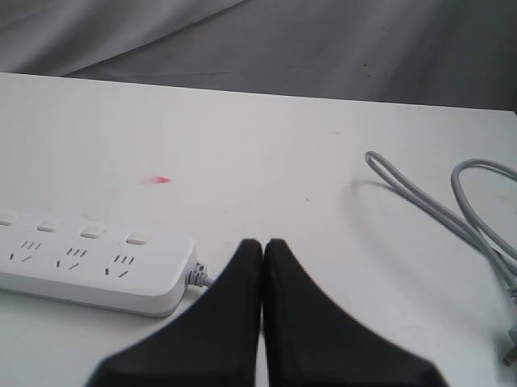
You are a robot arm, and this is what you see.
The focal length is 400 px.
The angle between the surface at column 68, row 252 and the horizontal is 0 deg.
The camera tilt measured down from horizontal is 36 deg.
